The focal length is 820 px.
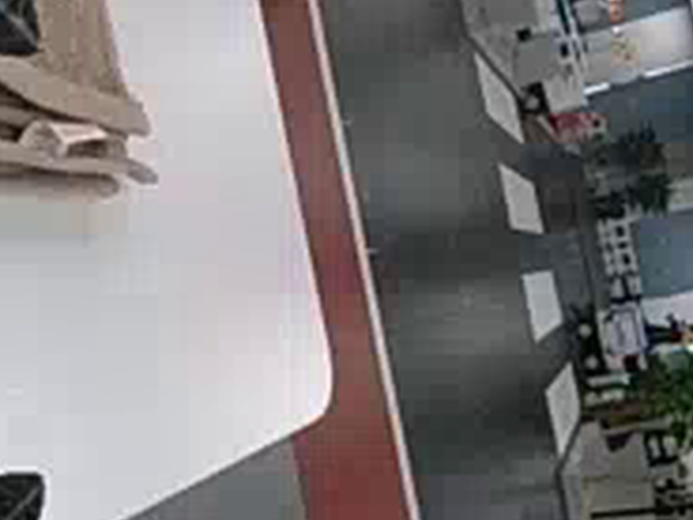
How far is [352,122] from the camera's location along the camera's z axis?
346.6cm

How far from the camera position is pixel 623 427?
8276mm

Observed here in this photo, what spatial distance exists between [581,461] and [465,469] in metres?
3.683

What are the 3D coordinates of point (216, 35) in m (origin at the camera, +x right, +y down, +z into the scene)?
(-0.078, -0.136, 0.497)

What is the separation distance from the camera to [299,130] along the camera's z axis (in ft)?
9.489

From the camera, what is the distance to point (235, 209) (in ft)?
1.563

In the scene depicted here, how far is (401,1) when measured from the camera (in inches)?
188.94

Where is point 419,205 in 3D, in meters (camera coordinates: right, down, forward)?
(0.378, -0.279, 4.178)

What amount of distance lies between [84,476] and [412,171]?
3910mm

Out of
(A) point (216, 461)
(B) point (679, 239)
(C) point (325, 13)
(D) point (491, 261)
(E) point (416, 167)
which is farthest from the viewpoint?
(B) point (679, 239)

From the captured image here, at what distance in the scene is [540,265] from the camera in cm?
761.8

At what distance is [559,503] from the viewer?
5973 mm

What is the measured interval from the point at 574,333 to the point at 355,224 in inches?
246.34

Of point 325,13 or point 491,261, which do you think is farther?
point 491,261

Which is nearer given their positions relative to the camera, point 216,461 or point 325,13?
point 216,461

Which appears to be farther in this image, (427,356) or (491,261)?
(491,261)

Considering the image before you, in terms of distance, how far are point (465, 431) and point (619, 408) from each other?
4898 mm

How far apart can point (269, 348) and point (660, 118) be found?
39.250 ft

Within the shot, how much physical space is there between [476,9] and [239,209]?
6903 millimetres

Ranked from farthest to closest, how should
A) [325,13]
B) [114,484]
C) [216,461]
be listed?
[325,13] > [216,461] > [114,484]

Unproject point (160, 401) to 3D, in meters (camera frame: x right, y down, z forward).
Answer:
(-0.084, 0.064, 0.373)

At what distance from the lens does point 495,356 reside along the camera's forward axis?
5.069m

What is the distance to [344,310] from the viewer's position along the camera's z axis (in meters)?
2.941
